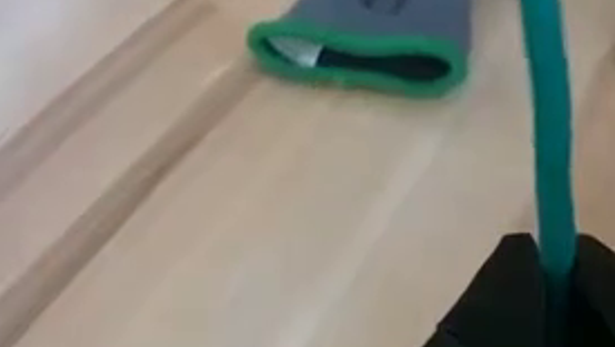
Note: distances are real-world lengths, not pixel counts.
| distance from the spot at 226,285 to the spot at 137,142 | 6.8 cm. |
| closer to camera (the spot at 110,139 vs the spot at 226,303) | The spot at 226,303. |
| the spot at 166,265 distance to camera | 24.0 cm. |
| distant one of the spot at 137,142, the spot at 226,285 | The spot at 137,142. |
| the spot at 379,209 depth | 24.3 cm. |
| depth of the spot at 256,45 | 27.9 cm. |
